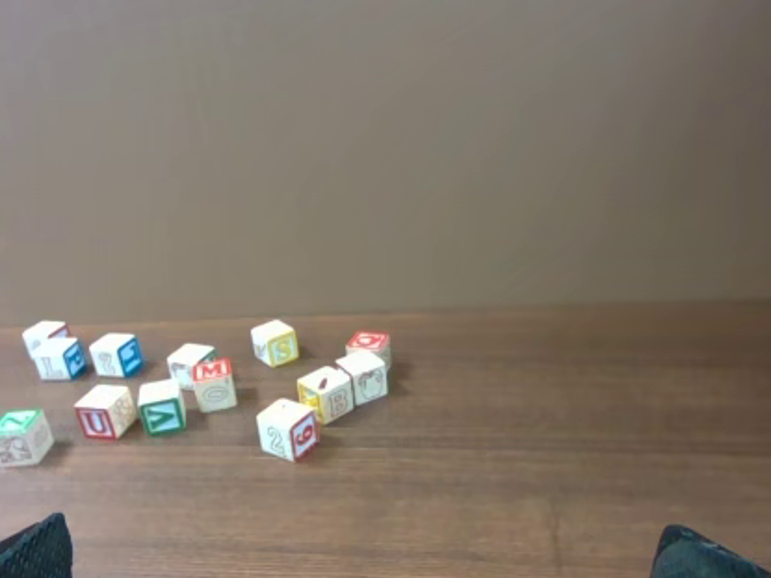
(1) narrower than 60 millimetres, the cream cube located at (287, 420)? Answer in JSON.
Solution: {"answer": true}
